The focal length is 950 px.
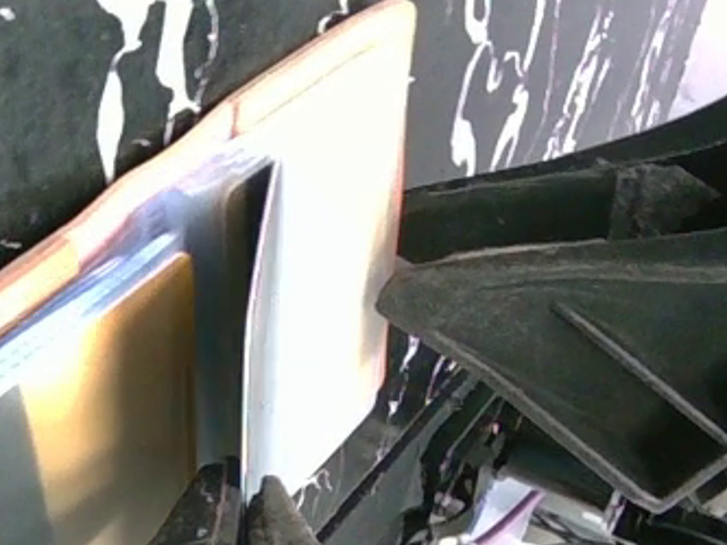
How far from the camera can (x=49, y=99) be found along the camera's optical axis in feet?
0.39

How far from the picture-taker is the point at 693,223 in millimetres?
229

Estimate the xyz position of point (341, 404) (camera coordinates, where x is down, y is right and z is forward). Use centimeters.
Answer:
(3.0, -0.5, 21.0)

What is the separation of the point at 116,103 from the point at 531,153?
0.782 feet

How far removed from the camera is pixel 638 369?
0.680ft

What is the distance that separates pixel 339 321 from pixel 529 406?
0.05 metres

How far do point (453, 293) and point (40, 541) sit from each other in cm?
10.4

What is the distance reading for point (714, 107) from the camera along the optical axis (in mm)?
231

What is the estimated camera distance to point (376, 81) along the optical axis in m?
0.19

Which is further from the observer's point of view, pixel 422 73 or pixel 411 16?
pixel 422 73

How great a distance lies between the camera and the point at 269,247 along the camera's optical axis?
162mm

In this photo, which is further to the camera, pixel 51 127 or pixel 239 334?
pixel 239 334

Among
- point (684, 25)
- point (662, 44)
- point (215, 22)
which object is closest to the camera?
point (215, 22)

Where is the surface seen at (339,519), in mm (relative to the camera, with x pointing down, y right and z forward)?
(80, -8, 301)

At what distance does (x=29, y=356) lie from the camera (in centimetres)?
11.6

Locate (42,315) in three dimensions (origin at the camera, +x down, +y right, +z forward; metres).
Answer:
(0.005, -0.042, 0.120)

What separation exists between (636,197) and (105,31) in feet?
0.46

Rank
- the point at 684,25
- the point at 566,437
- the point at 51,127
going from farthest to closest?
1. the point at 684,25
2. the point at 566,437
3. the point at 51,127

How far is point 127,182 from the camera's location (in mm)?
135

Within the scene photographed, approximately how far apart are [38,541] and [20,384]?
1.02 inches

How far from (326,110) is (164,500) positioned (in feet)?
0.25

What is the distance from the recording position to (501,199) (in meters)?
0.23

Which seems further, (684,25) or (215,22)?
(684,25)
